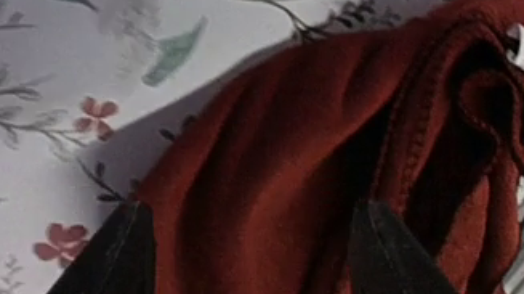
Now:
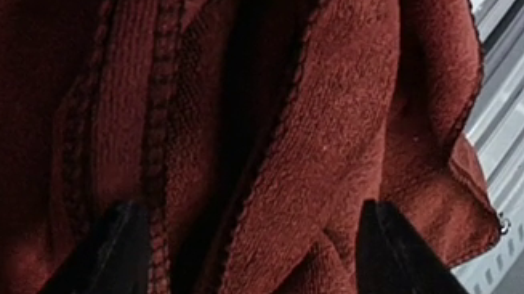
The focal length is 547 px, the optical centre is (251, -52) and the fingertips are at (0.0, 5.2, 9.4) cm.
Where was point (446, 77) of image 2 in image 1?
[502, 246]
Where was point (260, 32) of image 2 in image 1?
[415, 214]
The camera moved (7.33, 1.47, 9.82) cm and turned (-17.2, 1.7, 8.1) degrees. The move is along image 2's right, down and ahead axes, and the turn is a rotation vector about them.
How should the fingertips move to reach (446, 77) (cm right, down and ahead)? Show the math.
Match in image 1: (502, 246)
Lens distortion: too large to triangulate
Depth ~ 15.9 cm
Right of the camera ~ 6.0 cm
Down from the camera ~ 4.0 cm
From the fingertips = (right, down, depth) - fingertips = (6.0, 4.0, 15.9) - (0.0, 5.2, 9.4) = (6.0, -1.2, 6.5) cm
Between the fingers? no
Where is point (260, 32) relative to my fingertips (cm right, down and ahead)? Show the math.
Match in image 1: (415, 214)
Lens distortion: too large to triangulate
Depth ~ 13.4 cm
Right of the camera = (x - centre x) * depth / focal length = (260 - 251) * 13.4 / 547 = 0.2 cm
Down from the camera = (y - centre y) * depth / focal length = (32 - (-52)) * 13.4 / 547 = 2.1 cm
From the fingertips = (right, down, depth) - fingertips = (0.2, 2.1, 13.4) - (0.0, 5.2, 9.4) = (0.2, -3.1, 4.0) cm
Between the fingers? no
